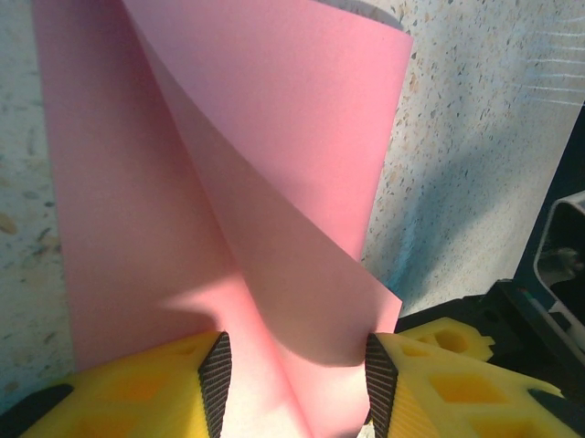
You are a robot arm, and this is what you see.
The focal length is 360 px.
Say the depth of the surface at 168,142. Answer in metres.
0.065
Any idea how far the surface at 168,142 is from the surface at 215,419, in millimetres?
62
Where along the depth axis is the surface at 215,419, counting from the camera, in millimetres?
80
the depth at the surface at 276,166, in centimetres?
8.8
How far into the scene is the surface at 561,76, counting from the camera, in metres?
0.298
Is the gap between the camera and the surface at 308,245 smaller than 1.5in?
no
